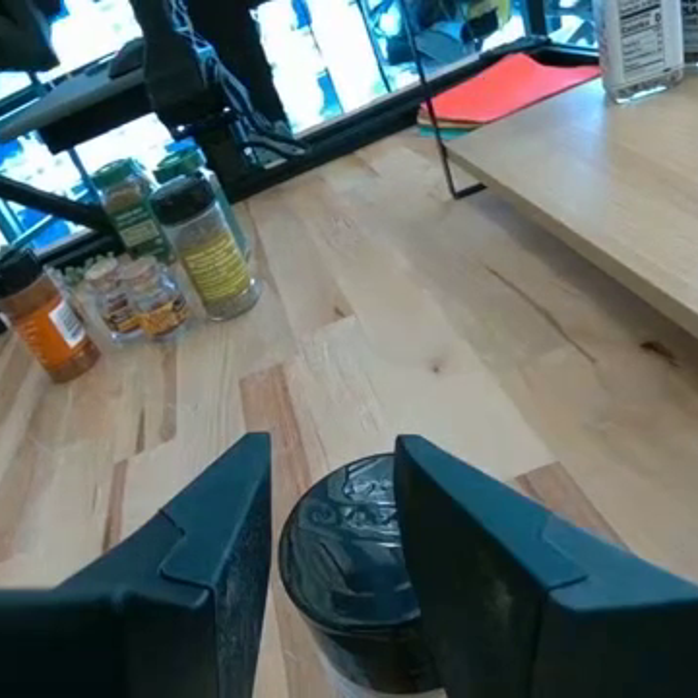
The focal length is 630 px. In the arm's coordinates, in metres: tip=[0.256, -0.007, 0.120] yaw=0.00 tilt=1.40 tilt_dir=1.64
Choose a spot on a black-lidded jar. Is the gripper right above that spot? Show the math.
Black-lidded jar: at (351, 563)
Where the gripper would land: (373, 541)
Error right in the picture ≈ -0.005 m
Error up in the picture ≈ -0.004 m
Picture right, in the arm's axes = (cos(yaw), sin(yaw)) = (cos(0.00), sin(0.00)) = (1.000, 0.000)
Picture up, in the arm's axes = (-sin(yaw), cos(yaw)) = (0.000, 1.000)
Move = error right × picture right + error up × picture up = -0.005 × (1.000, 0.000) + (-0.004) × (0.000, 1.000) = (-0.005, -0.004) m
Goal = tip + move = (0.256, -0.007) + (-0.005, -0.004) = (0.251, -0.011) m
Distance to move = √((-0.005)² + (-0.004)²) = 0.006 m
Lined up (within 0.02 m)? 0.006 < 0.02, so yes
